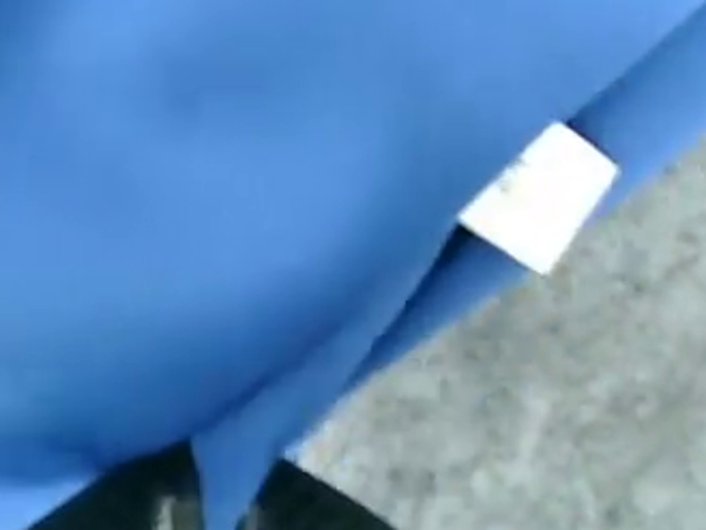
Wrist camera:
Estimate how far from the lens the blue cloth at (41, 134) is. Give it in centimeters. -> ~12.3 centimeters
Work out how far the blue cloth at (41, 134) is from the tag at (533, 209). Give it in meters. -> ~0.062 meters
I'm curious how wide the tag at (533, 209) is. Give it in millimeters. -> ~16 millimeters
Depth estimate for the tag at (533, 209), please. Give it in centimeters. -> ~12.0 centimeters
